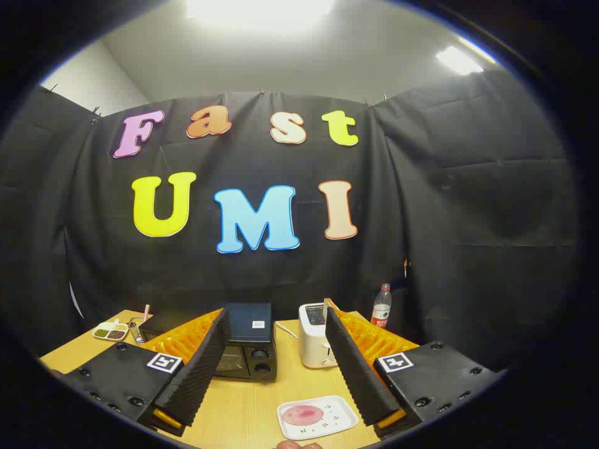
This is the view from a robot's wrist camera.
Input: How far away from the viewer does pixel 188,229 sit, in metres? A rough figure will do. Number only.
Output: 0.71
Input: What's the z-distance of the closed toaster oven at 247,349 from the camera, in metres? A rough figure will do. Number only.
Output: 0.32
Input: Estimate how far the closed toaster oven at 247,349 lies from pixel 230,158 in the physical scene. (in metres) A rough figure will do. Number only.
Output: 0.79
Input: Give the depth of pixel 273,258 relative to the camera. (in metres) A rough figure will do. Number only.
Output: 0.79
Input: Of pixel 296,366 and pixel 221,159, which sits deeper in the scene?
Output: pixel 221,159
